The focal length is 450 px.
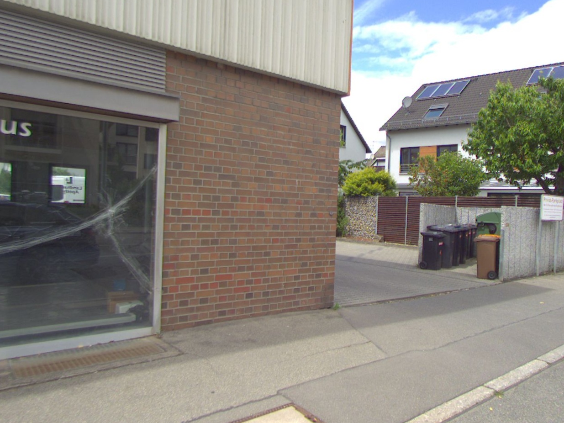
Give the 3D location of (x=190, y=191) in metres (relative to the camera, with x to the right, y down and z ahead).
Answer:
(-1.03, -0.22, 5.19)

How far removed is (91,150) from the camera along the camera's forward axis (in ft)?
48.4

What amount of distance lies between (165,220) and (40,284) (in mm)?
3559

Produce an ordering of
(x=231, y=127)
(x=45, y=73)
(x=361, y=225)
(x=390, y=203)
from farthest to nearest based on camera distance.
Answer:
(x=361, y=225)
(x=390, y=203)
(x=231, y=127)
(x=45, y=73)

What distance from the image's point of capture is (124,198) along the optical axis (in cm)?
475

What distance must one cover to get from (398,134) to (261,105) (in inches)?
1021

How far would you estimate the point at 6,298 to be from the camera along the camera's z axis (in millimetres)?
6188

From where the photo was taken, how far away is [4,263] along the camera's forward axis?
372 inches

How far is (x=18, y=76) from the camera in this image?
3890 millimetres

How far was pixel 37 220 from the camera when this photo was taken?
13898mm

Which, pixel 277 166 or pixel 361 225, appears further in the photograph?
pixel 361 225

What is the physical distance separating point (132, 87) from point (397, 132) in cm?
2755

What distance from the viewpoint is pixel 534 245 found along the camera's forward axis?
10.5m

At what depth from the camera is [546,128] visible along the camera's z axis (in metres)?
13.3

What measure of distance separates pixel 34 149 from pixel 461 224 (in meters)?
12.4

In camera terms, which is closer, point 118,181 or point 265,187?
point 118,181

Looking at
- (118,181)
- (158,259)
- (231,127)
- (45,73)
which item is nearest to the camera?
(45,73)

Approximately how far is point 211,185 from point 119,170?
1.07m

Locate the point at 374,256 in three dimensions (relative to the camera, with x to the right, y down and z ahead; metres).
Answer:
(2.73, 1.28, 13.29)

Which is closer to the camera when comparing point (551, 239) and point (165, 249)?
point (165, 249)

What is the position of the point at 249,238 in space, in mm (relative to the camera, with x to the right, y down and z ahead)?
(-399, 321, 5682)

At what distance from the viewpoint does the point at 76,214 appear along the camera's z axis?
14.6 m

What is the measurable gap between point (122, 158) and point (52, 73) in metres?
0.99
